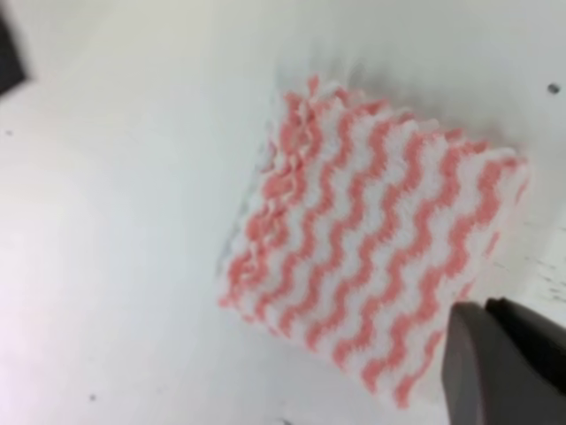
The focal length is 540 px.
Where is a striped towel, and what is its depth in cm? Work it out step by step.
Pixel: (370, 223)
Edges: (298, 343), (415, 119)
Span in the image = √((415 - 298)² + (343 - 119)²) = 253 px
True span ≈ 11.2 cm
Distance from the camera = focal length · true span / span in the image = 540 · 11.2 / 253 = 23.9 cm
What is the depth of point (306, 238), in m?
0.244
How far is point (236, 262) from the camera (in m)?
0.261
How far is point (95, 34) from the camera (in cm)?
29.3
